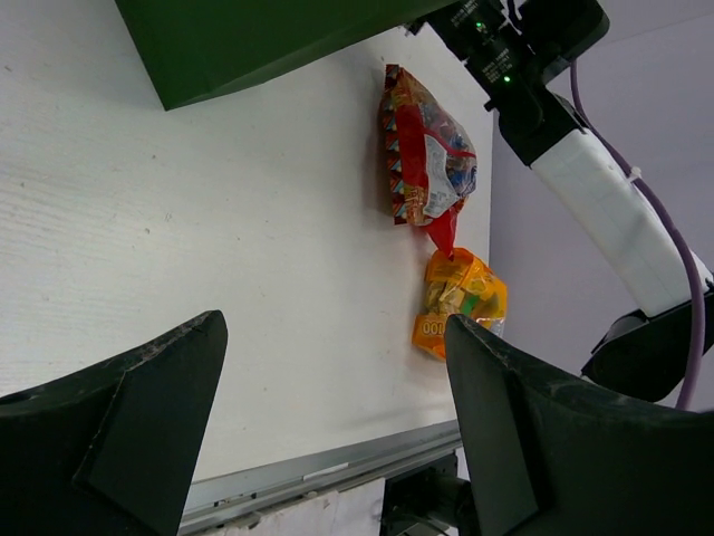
- Taking pixel x=238, y=356 as the closer one, how much farther is pixel x=372, y=296 in mm? Format: JSON
- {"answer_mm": 157}
- Give me the depth of pixel x=466, y=168. (in mm) Format: JSON
- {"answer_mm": 561}
- what is distance between pixel x=466, y=168 and pixel x=123, y=207
(in mm) Format: JSON
- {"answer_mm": 411}
- Could you estimate how far pixel x=182, y=203 is from the camera in mm? Format: JSON
- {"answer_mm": 342}
